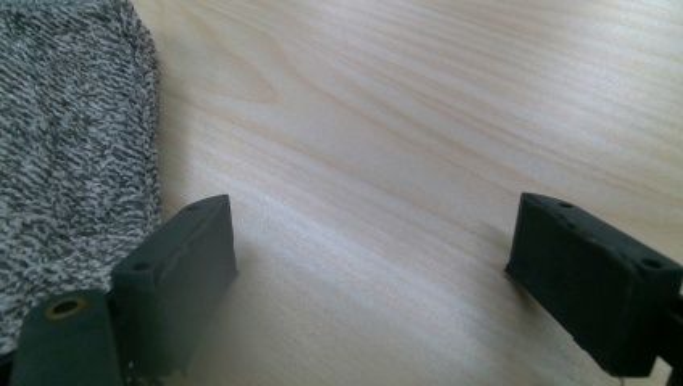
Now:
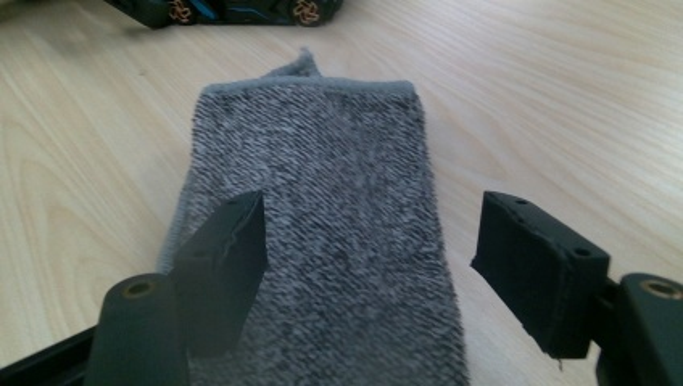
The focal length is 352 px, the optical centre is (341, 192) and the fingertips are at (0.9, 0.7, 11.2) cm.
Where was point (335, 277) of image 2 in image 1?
out of view
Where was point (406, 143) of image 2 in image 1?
[110, 67]
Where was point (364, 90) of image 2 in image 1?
[48, 4]
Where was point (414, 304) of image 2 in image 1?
[86, 276]
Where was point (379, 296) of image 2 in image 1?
[25, 276]
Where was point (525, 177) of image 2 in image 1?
[301, 96]
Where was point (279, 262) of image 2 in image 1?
out of view
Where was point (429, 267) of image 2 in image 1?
[126, 222]
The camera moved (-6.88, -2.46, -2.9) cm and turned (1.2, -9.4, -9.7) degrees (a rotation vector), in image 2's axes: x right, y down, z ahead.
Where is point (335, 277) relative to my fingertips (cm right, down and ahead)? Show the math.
Match in image 1: out of view, so can't triangulate
Depth: about 10.9 cm
Right of the camera = (x - centre x) * depth / focal length = (335 - 341) * 10.9 / 352 = -0.2 cm
Down from the camera = (y - centre y) * depth / focal length = (277 - 192) * 10.9 / 352 = 2.6 cm
From the fingertips = (right, down, depth) - fingertips = (-0.2, 2.6, 10.9) - (0.9, 0.7, 11.2) = (-1.1, 1.9, -0.3) cm
If I closed now, would that point be between the fingertips? maybe
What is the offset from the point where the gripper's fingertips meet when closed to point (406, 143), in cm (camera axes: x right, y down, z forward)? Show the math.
Match in image 1: (110, 67)
Lens distortion: small
With the camera's turn undone = (110, 67) rotated by (-1.2, 9.4, 9.7) degrees = (207, 56)
Shift in x = 207 - 406 = -199 px
Pixels from centre = 207 - 341 = -134 px
Depth = (focal length * move right - pixels from centre * move ahead) / shift = (352 * (-6.88) - (-134) * (-2.9)) / (-199) = (-2421.76 - 388.6) / (-199) = -2810.36 / (-199) = 14.1 cm
Right of the camera = (x - centre x) * depth / focal length = (406 - 341) * 14.1 / 352 = 2.6 cm
Down from the camera = (y - centre y) * depth / focal length = (143 - 192) * 14.1 / 352 = -2.0 cm
From the fingertips = (right, down, depth) - fingertips = (2.6, -2.0, 14.1) - (0.9, 0.7, 11.2) = (1.7, -2.7, 2.9) cm
If I closed now, would that point be between the fingertips? no
